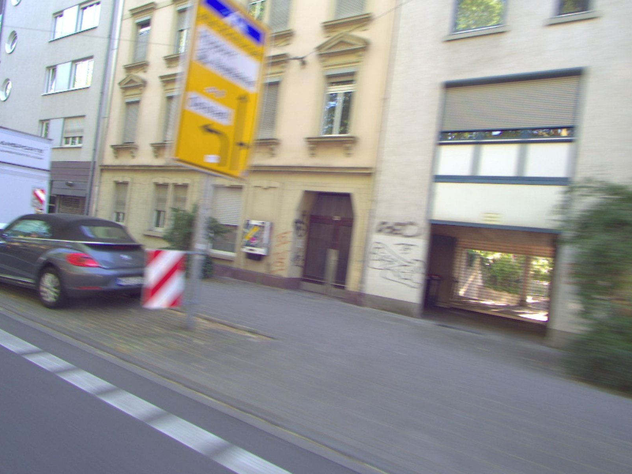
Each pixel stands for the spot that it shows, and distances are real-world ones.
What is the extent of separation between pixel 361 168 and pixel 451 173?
2.37 metres

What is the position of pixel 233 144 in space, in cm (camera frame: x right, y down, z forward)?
(-128, -137, 601)

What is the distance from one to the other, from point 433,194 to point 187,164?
646cm

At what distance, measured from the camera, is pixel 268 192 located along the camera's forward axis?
41.0ft

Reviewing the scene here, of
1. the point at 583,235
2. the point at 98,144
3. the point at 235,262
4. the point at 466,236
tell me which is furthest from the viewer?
the point at 98,144

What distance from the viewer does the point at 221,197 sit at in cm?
1382

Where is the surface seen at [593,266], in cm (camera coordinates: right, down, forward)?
(449, 46, 636)

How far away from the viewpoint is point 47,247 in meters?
6.39

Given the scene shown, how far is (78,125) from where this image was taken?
18.8 m

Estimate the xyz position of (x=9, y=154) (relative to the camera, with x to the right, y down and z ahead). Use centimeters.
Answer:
(-694, -179, 877)

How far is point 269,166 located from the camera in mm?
12597

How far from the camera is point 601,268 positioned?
256 inches

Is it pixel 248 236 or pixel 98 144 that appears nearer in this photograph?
pixel 248 236

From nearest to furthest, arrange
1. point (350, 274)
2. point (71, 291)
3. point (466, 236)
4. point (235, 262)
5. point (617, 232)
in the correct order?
1. point (71, 291)
2. point (617, 232)
3. point (350, 274)
4. point (466, 236)
5. point (235, 262)

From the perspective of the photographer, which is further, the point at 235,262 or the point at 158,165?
the point at 158,165

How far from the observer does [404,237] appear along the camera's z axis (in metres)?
10.1

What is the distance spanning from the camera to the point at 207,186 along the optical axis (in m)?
14.0

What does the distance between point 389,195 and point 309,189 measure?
8.27 feet

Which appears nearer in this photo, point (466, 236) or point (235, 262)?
point (466, 236)

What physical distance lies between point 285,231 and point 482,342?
6444 mm

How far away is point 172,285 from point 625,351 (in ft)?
21.1

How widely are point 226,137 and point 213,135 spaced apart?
239 mm

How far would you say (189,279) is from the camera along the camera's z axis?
1142 cm
